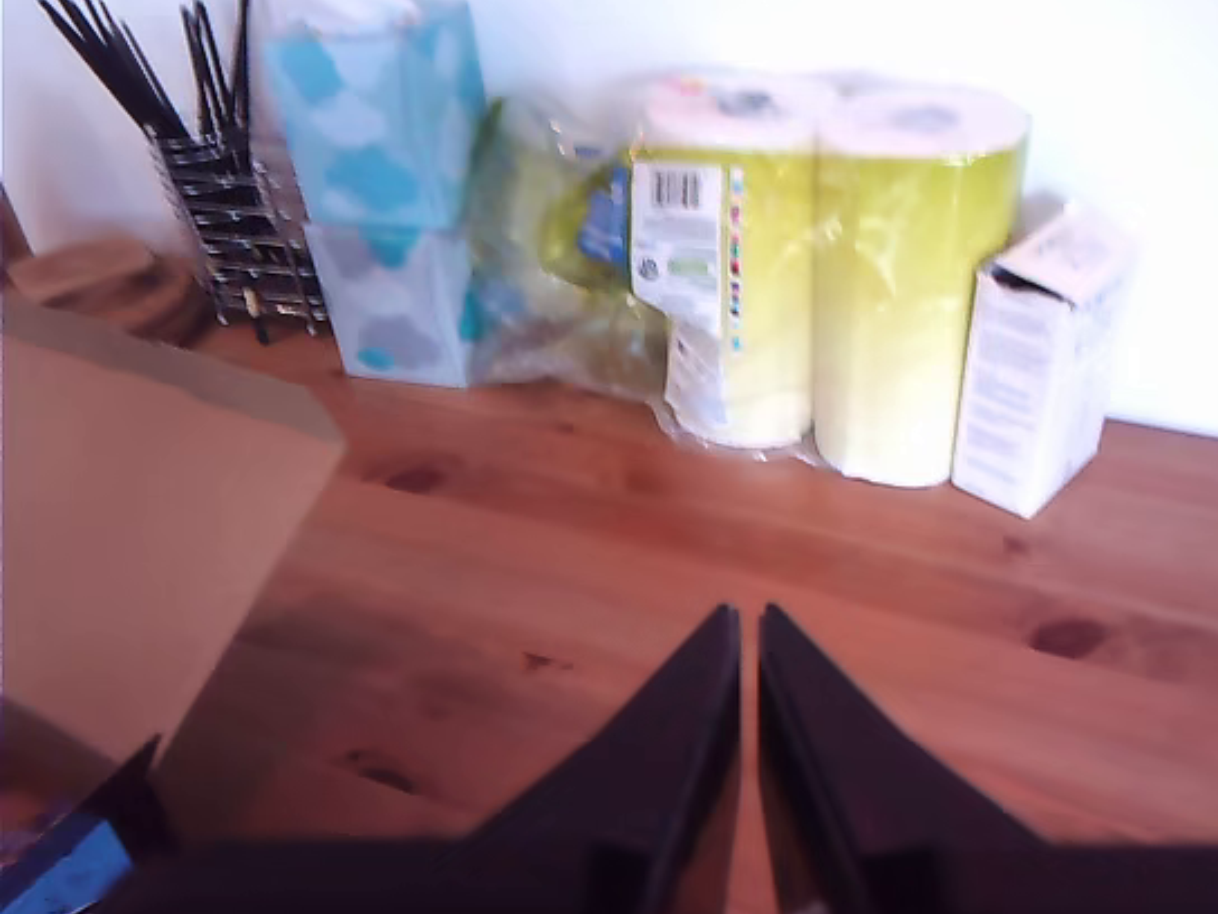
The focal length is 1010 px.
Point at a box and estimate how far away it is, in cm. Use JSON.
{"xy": [1046, 294], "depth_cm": 54.4}
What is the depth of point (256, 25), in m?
0.76
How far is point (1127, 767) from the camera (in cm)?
46.3
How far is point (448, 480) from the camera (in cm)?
66.0
